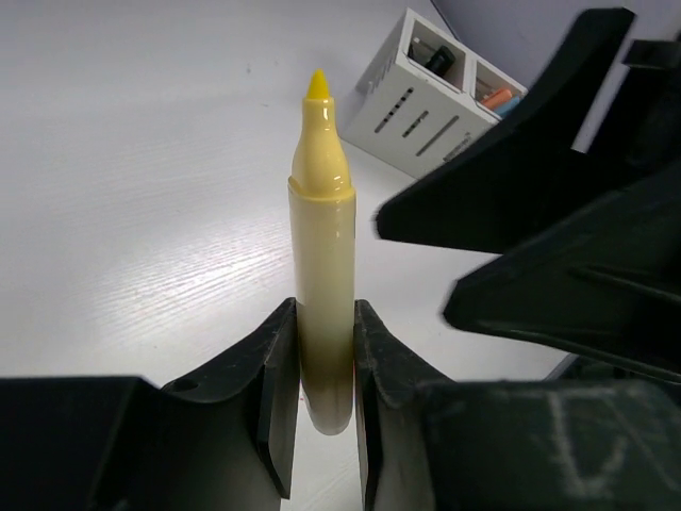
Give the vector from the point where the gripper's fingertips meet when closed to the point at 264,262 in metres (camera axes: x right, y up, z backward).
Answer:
(-0.072, 0.015, -0.259)

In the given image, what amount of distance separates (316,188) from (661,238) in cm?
9.0

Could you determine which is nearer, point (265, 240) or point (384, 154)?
point (265, 240)

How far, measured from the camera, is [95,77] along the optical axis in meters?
0.40

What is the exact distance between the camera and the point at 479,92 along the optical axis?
0.53m

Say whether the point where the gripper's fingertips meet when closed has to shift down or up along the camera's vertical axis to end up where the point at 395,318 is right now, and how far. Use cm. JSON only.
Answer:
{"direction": "down", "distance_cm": 4.6}

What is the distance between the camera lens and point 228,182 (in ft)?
1.39

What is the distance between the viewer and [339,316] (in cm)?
11.9

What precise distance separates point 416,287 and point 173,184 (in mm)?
283

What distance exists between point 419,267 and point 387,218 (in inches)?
14.05

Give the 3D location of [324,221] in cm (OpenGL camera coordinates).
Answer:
(-0.5, 1.0, -10.4)

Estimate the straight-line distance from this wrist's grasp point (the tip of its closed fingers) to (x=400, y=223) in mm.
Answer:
41

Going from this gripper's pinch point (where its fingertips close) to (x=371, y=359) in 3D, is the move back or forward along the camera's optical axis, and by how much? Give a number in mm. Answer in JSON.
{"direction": "back", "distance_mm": 59}

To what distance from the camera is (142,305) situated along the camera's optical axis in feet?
1.12

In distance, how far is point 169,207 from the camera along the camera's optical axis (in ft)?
1.26

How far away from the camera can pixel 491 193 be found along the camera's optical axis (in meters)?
0.16

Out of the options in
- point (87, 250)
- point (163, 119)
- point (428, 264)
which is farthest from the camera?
point (428, 264)

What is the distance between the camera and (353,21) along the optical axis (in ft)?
2.09

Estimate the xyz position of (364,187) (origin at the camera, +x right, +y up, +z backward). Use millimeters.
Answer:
(25, 90, -509)

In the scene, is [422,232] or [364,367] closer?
[364,367]

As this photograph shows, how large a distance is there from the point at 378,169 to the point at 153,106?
0.870 ft

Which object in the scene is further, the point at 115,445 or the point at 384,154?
the point at 384,154

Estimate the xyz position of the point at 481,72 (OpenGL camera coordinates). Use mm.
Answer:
(170, 232, -509)

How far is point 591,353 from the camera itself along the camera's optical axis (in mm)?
118

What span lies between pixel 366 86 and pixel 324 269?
20.41 inches

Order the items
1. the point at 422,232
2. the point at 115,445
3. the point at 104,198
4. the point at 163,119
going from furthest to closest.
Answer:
the point at 163,119 → the point at 104,198 → the point at 422,232 → the point at 115,445

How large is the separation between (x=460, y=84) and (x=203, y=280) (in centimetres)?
34.7
